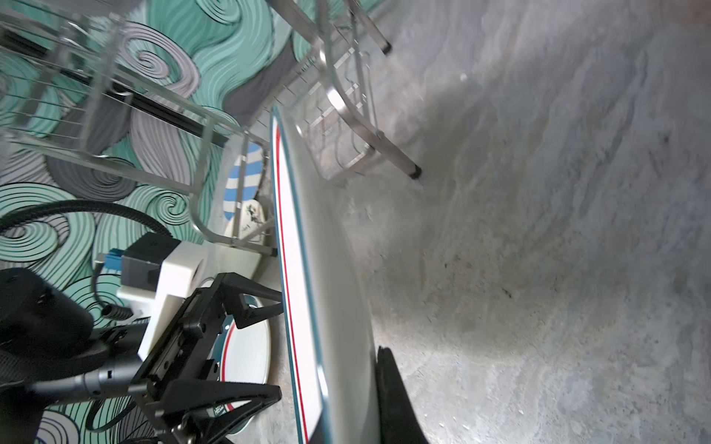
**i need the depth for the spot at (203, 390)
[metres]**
0.182

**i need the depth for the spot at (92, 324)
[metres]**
0.212

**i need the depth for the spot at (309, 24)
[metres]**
0.219

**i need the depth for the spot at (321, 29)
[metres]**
0.230

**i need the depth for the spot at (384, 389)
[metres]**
0.072

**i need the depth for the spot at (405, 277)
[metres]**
0.284

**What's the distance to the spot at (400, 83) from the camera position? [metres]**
0.367

